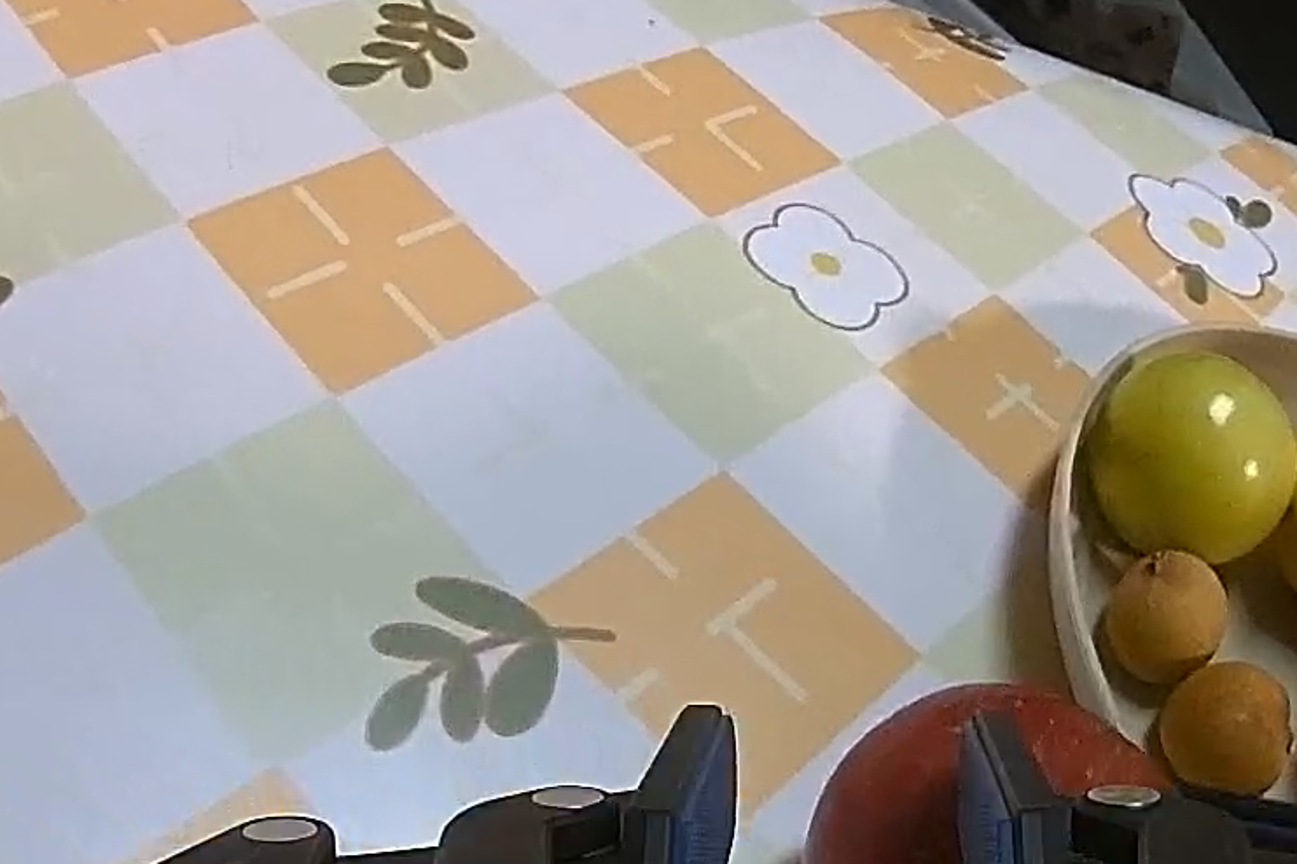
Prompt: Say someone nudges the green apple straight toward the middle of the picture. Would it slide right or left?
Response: left

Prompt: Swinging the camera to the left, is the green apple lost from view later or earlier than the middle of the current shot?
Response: earlier

